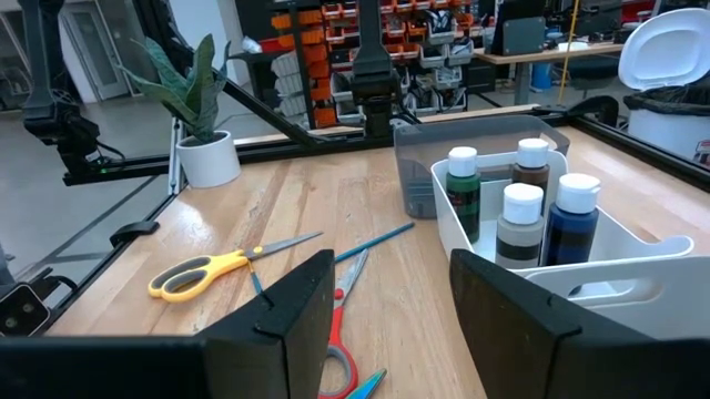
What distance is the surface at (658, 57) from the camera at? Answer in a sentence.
The surface at (658, 57) sits 1782 mm from the camera.

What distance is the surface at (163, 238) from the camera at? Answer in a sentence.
The surface at (163, 238) sits 476 mm from the camera.

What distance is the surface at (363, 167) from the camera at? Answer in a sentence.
The surface at (363, 167) sits 617 mm from the camera.

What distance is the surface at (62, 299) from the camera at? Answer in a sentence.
The surface at (62, 299) sits 373 mm from the camera.

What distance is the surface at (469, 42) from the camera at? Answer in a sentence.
The surface at (469, 42) sits 2223 mm from the camera.

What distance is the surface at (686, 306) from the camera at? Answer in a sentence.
The surface at (686, 306) sits 225 mm from the camera.

